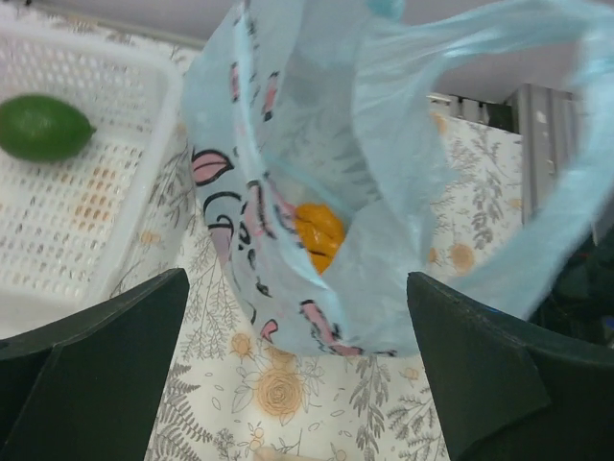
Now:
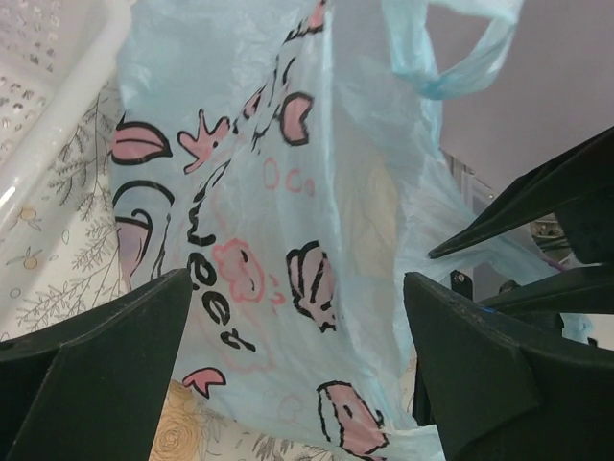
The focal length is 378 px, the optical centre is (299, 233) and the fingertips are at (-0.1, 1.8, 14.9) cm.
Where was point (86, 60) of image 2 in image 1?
[158, 122]
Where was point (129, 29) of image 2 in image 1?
[182, 88]
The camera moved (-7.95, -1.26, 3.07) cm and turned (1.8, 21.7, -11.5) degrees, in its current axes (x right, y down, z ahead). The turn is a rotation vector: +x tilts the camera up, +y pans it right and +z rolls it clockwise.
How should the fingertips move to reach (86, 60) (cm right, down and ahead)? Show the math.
Same point in image 1: (158, 122)
Lens distortion: small
With the camera's turn undone = (158, 122) rotated by (-1.8, -21.7, 11.5) degrees = (-5, 61)
Parallax in x = -5 - 86 = -91 px
Pixels from centre = -5 - 299 = -304 px
Depth = (focal length * move right - pixels from centre * move ahead) / parallax = (378 * (-7.95) - (-304) * 3.07) / (-91) = (-3005.1 - (-933.28)) / (-91) = -2071.82 / (-91) = 22.8 cm
Right of the camera ≈ -13.0 cm
Down from the camera ≈ -10.7 cm
From the fingertips = (right, down, depth) - fingertips = (-13.0, -10.7, 22.8) - (-0.1, 1.8, 14.9) = (-12.9, -12.5, 7.9) cm
If I closed now, would that point be between the fingertips? no
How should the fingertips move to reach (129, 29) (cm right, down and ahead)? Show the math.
Same point in image 1: (182, 88)
Lens distortion: small
With the camera's turn undone = (182, 88) rotated by (-1.8, -21.7, 11.5) degrees = (39, 33)
Parallax in x = 39 - 129 = -90 px
Pixels from centre = 39 - 299 = -260 px
Depth = (focal length * move right - pixels from centre * move ahead) / parallax = (378 * (-7.95) - (-260) * 3.07) / (-90) = (-3005.1 - (-798.2)) / (-90) = -2206.9 / (-90) = 24.5 cm
Right of the camera ≈ -11.2 cm
Down from the camera ≈ -13.4 cm
From the fingertips = (right, down, depth) - fingertips = (-11.2, -13.4, 24.5) - (-0.1, 1.8, 14.9) = (-11.1, -15.2, 9.6) cm
If I closed now, would that point be between the fingertips? no
